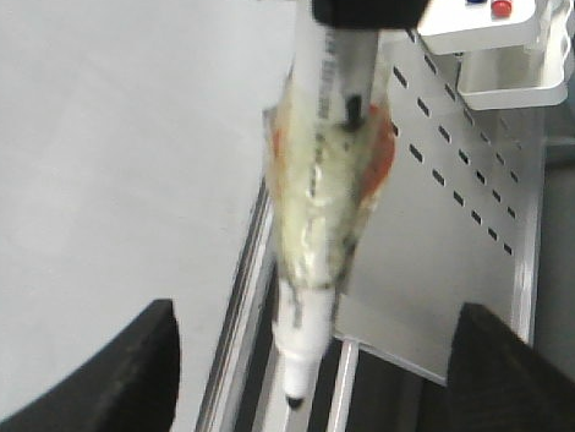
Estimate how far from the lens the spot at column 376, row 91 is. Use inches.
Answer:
approx. 4in
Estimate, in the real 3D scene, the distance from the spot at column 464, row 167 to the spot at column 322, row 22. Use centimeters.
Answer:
approx. 45cm
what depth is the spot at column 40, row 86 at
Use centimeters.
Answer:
approx. 20cm
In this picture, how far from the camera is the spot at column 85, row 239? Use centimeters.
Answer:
approx. 21cm
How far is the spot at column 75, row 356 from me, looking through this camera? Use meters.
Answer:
approx. 0.21m
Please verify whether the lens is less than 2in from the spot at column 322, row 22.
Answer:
no
